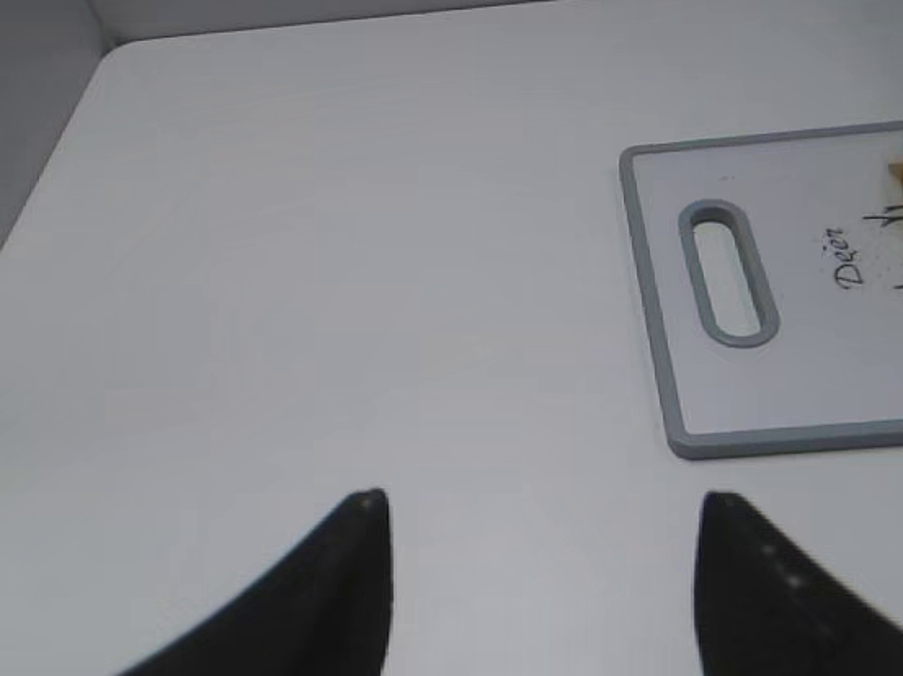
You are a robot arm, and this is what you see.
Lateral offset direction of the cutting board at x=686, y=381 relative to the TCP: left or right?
right
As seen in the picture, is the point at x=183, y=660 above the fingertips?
no
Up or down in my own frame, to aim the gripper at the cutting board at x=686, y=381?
down
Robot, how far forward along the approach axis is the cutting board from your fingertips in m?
0.264
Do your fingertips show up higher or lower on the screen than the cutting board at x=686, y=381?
lower
